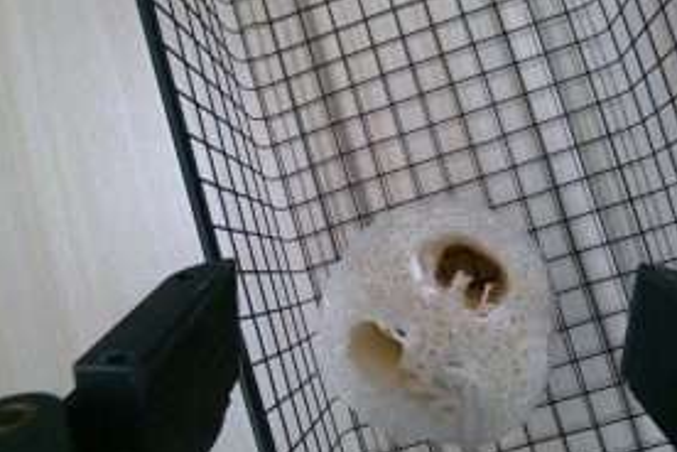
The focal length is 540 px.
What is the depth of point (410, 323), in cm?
13.5
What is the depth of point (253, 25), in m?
0.225
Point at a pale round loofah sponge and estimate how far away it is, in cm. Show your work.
Position in the image: (435, 330)
Opposite edges: (420, 438), (455, 202)
Size in the image = sqrt((455 - 420)**2 + (438 - 202)**2) = 239 px
Actual size ~ 5.8 cm
Depth = focal length * actual size / size in the image = 540 * 5.8 / 239 = 13.1 cm
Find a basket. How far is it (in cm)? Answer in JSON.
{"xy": [540, 84], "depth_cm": 21.1}
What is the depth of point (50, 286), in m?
0.231
